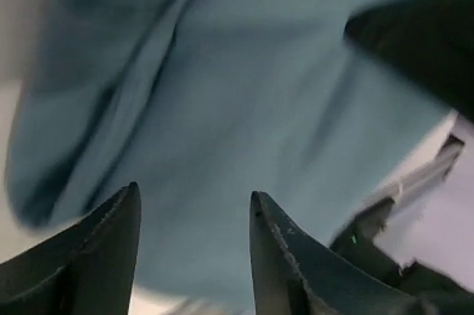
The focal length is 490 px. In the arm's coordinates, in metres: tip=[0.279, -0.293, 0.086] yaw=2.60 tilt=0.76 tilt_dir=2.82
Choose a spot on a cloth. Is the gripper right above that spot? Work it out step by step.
Cloth: pixel (197, 76)
Going straight down, the gripper lands at: (77, 97)
Error right in the picture: about 0.042 m
Error up in the picture: about 0.002 m
Picture right, in the arm's axes = (cos(yaw), sin(yaw)) = (cos(2.60), sin(2.60)) = (-0.857, 0.516)
Picture up, in the arm's axes = (-sin(yaw), cos(yaw)) = (-0.516, -0.857)
Move = error right * picture right + error up * picture up = 0.042 * (-0.857, 0.516) + 0.002 * (-0.516, -0.857) = (-0.037, 0.020) m
New position = tip + move = (0.279, -0.293) + (-0.037, 0.020) = (0.242, -0.273) m
Distance to move = sqrt((-0.037)^2 + 0.020^2) = 0.042 m
Lined up (within 0.02 m)? 0.042 >= 0.02, so no
